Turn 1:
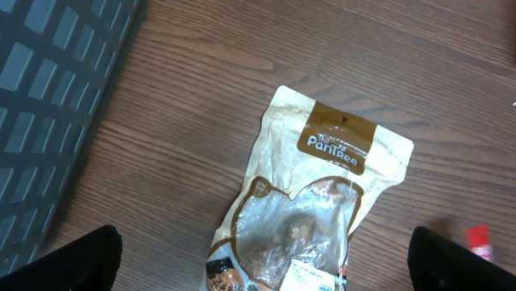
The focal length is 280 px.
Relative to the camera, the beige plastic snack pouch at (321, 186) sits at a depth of 0.273 m.
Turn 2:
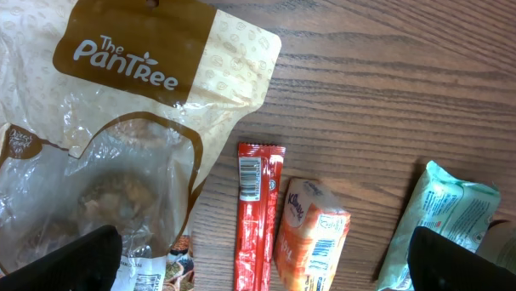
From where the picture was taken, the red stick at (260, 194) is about 0.201 m away.
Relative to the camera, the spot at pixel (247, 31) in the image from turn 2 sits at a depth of 0.167 m.
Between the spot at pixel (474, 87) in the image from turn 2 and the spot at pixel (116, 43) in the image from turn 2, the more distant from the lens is the spot at pixel (474, 87) in the image from turn 2.
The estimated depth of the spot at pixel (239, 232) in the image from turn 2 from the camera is 0.210 m.
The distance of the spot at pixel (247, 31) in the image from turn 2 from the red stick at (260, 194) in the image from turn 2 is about 0.110 m.
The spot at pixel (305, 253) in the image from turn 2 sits 0.177 m from the camera.
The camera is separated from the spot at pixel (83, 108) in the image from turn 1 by 0.231 m.
